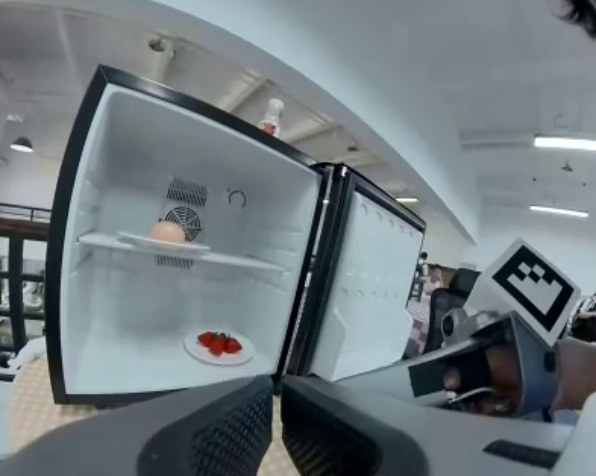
Q: How much distance separates the camera from the point at x=442, y=100? Round it.
A: 282 centimetres
Q: What is the distance between the camera and the point at x=210, y=294? Round it.
A: 53 centimetres
Q: checking depth order, the point at x=81, y=135 or the point at x=179, y=276 nearer the camera?
A: The point at x=81, y=135
Q: As seen in the photo, which lies farther from the camera: the point at x=464, y=103 or the point at x=87, y=270?
A: The point at x=464, y=103
Q: Please compute the straight-line distance between the point at x=87, y=270 and the point at x=81, y=135. Round it.
A: 24 centimetres
Q: I'd like the distance from the camera to the point at x=305, y=250. Round it.
A: 44 centimetres
Q: Estimate how far the point at x=210, y=294 lies from the point at x=464, y=103 in the physical scene. Round it.
A: 402 centimetres
